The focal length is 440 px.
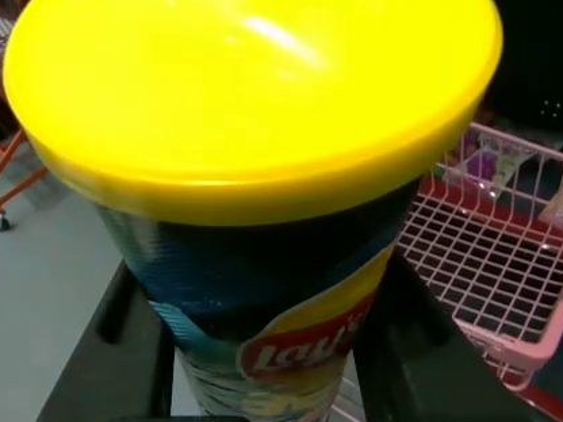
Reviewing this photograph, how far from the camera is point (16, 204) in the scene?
1769 mm

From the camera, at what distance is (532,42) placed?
906 millimetres

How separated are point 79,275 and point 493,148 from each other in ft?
4.218

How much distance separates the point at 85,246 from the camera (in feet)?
5.064

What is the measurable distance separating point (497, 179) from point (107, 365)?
90.0cm

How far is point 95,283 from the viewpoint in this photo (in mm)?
1421

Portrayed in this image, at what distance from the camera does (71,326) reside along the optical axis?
131.4cm

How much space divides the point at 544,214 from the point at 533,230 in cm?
3.4

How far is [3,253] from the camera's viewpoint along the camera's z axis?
1.578 m

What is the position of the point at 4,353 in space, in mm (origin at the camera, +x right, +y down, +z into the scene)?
(-869, 451, 1268)

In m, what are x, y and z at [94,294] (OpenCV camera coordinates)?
(-0.621, 0.279, 1.388)

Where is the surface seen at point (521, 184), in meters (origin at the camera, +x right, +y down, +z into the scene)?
(0.438, -0.047, 0.872)

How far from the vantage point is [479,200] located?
860 mm

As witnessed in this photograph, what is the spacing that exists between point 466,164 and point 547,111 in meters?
0.250

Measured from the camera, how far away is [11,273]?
1.502m

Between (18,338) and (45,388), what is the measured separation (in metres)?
0.235

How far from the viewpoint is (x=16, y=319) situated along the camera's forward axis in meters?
1.354

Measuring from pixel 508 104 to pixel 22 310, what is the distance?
1517 millimetres
